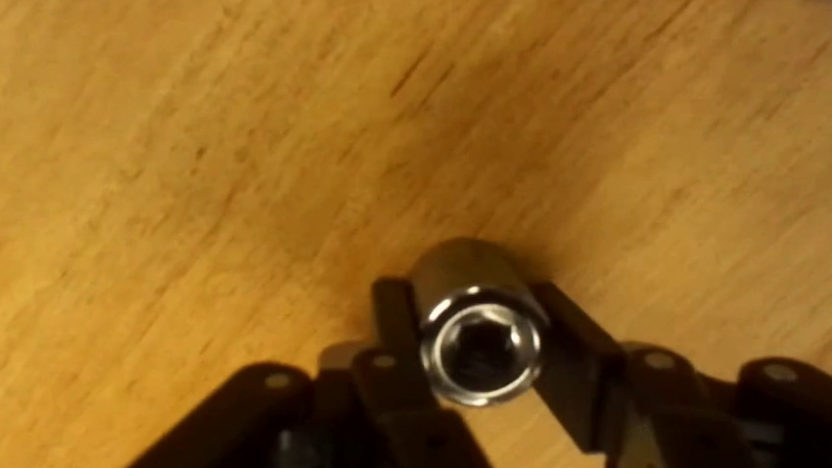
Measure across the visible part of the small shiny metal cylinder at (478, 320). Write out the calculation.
True size ≈ 2.4 cm
Opposite edges: (420, 330), (541, 310)
Size in pixels = √((541 - 420)² + (330 - 310)²) = 123 px
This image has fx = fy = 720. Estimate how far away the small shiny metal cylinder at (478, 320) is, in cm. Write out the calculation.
Distance = focal length · true size / size in pixels = 720 · 2.4 / 123 = 14.0 cm
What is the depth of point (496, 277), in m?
0.151
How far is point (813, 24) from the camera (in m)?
0.149
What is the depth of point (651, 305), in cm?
17.2
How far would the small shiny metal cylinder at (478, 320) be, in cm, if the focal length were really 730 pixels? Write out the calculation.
Distance = focal length · true size / size in pixels = 730 · 2.4 / 123 = 14.2 cm
